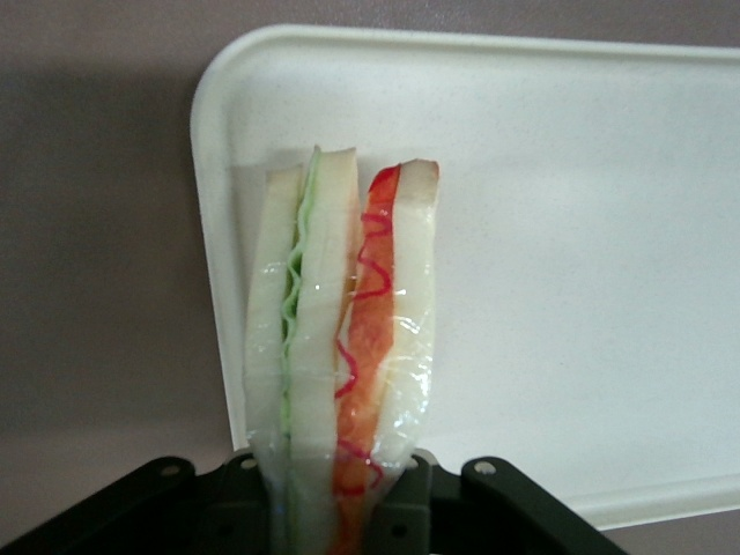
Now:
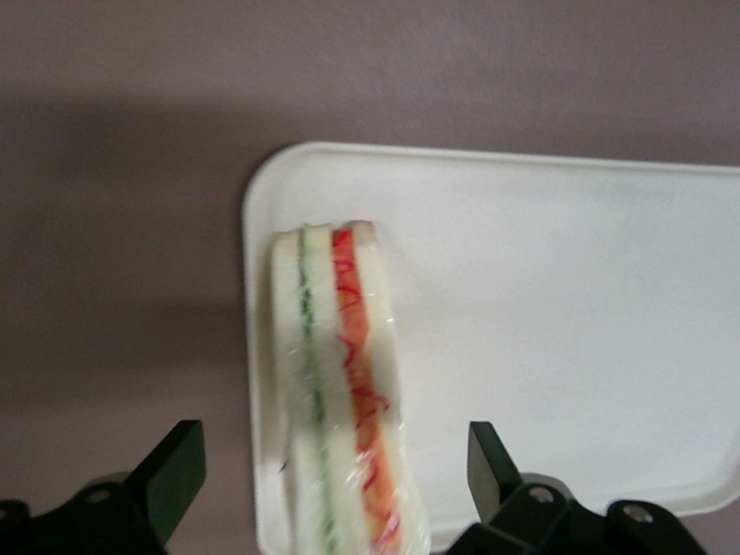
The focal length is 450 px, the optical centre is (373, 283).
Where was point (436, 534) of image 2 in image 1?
hidden
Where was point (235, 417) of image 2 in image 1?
[209, 405]
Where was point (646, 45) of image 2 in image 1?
out of view
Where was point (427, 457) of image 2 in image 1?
[447, 446]
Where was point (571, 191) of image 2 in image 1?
[635, 100]
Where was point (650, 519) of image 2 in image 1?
on the gripper
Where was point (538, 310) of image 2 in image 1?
[586, 263]
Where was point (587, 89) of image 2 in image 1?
out of view
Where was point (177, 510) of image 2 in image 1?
on the gripper
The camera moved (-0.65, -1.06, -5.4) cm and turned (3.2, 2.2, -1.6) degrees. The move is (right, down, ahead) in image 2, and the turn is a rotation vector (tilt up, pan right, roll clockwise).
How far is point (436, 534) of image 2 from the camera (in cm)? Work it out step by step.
In image 1: hidden, so can't triangulate
Estimated depth: about 31.9 cm
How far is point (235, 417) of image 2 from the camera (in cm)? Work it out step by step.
In image 1: (209, 405)
Lens distortion: small
Corrected for the turn = (209, 405) rotated by (-3.2, -2.2, 1.6) degrees = (182, 429)
Parallax in x = 182 - 235 = -53 px
Pixels from centre = 182 - 373 = -191 px
Depth = (focal length * move right - pixels from centre * move ahead) / parallax = (450 * (-0.65) - (-191) * (-5.4)) / (-53) = (-292.5 - 1031.4) / (-53) = -1323.9 / (-53) = 25.0 cm
